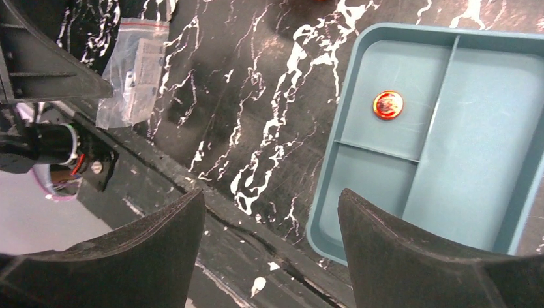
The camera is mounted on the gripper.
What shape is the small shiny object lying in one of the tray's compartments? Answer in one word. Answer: Round
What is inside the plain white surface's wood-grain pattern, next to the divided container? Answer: The surface isn't white wood grain; it is dark with white marble-like veins.
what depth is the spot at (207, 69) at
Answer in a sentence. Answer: I'd say 351 mm.
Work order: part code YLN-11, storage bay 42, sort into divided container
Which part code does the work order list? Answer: Part code YLN-11
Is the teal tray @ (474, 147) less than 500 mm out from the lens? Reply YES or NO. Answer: YES
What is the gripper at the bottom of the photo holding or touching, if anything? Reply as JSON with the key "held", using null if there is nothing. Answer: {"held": null}
